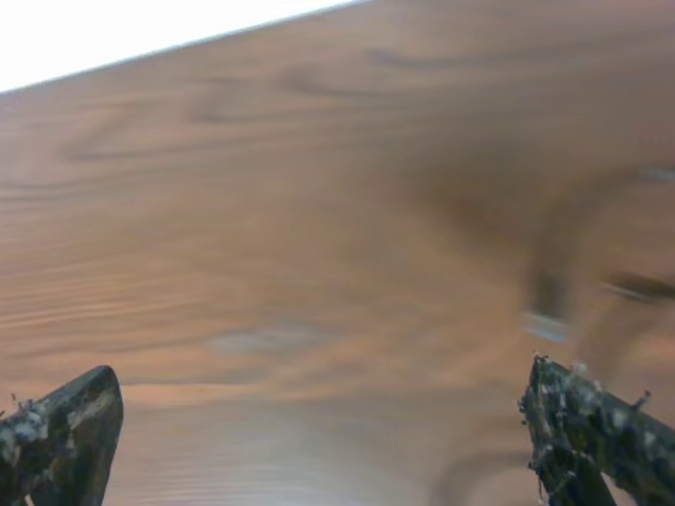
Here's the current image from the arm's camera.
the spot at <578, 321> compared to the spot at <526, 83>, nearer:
the spot at <578, 321>
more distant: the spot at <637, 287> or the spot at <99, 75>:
the spot at <99, 75>
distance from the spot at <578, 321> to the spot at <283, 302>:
20 centimeters
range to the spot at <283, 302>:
35 centimeters
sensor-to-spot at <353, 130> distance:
39 centimeters
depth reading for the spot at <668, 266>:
30 centimeters
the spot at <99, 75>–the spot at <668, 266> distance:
54 centimeters
